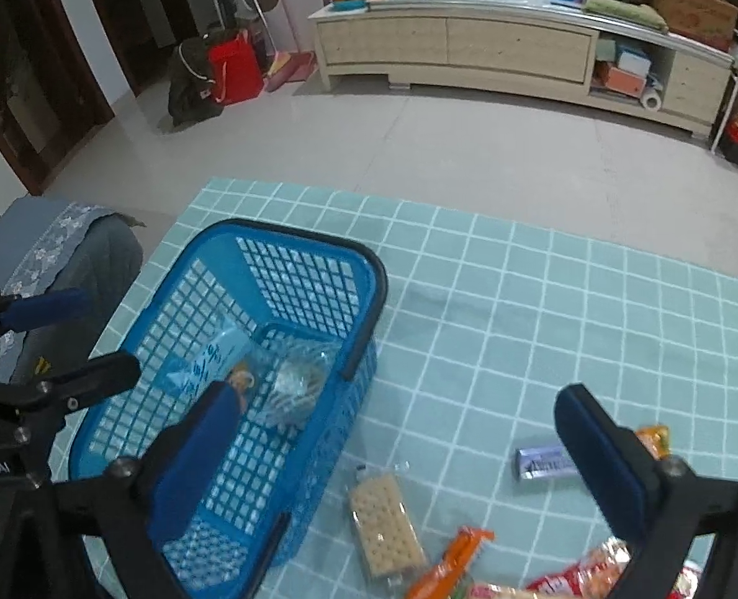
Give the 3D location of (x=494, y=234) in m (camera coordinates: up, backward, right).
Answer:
(0.072, -0.406, 0.139)

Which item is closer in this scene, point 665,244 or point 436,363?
point 436,363

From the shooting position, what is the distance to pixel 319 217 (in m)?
0.466

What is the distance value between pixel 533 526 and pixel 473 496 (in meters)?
0.058

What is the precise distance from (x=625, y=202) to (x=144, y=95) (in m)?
2.999

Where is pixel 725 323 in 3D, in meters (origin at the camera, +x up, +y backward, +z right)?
(-0.036, -0.287, 0.395)

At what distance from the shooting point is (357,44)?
127.9cm

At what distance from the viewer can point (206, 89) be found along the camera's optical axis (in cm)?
150.5

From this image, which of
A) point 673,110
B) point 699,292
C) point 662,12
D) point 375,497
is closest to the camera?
point 375,497

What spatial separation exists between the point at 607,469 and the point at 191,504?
9.8cm

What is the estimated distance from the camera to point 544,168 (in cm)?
104.7

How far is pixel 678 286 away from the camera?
324mm

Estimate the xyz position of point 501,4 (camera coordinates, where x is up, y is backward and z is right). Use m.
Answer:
(1.010, -0.959, 0.438)

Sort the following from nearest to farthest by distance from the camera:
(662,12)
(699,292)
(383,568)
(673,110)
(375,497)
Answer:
1. (383,568)
2. (375,497)
3. (699,292)
4. (662,12)
5. (673,110)

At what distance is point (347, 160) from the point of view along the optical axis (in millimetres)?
1222

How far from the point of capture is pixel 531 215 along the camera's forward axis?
966 millimetres

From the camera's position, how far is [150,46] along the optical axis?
2.628m

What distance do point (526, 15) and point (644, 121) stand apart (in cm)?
64.3

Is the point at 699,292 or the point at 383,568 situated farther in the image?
the point at 699,292

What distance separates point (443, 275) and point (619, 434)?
1.059ft

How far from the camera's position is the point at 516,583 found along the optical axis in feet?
0.734

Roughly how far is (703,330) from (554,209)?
74.9cm

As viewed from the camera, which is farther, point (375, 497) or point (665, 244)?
point (665, 244)
